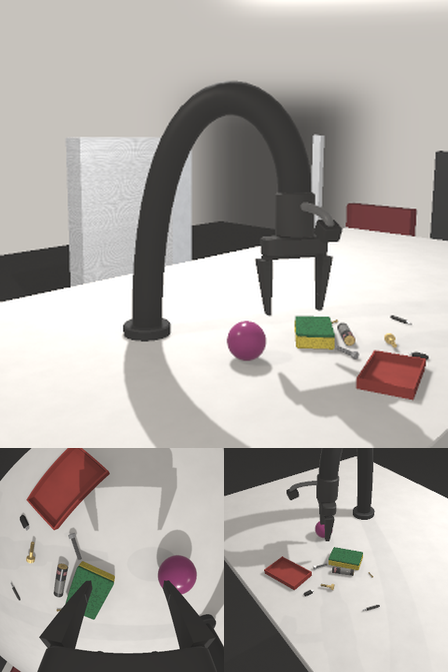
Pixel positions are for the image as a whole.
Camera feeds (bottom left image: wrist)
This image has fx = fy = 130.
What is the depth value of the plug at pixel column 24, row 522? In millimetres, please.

Roughly 221 millimetres from the viewpoint.

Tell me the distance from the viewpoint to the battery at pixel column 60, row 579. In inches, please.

That's 9.6 inches.

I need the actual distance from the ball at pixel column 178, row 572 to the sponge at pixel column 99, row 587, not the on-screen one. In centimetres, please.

Approximately 13.2 centimetres.

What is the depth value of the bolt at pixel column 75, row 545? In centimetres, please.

Around 22.7 centimetres.

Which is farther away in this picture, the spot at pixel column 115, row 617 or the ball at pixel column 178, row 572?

the spot at pixel column 115, row 617

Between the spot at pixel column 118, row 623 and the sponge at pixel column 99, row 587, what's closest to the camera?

The closer one is the sponge at pixel column 99, row 587.

